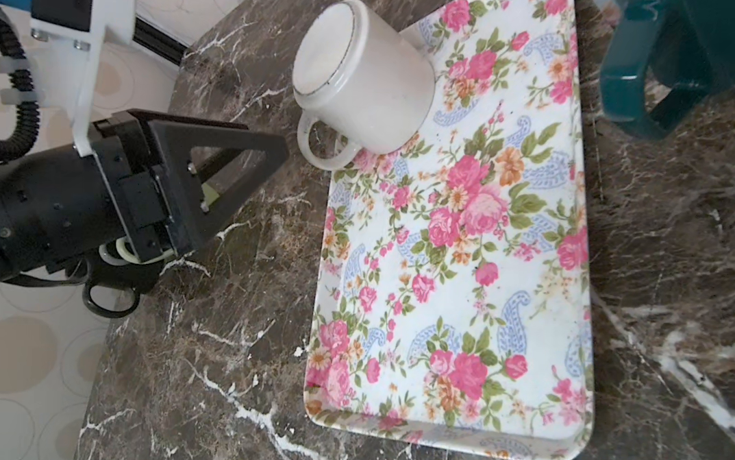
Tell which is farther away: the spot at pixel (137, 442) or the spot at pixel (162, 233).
spot at pixel (137, 442)
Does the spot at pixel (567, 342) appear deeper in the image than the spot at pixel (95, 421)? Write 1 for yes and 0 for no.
0
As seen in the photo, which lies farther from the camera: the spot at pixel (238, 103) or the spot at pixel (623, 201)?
spot at pixel (238, 103)
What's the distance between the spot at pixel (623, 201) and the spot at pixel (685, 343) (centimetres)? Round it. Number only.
7
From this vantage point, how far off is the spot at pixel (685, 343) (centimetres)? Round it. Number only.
20
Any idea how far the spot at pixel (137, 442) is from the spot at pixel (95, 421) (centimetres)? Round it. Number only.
16
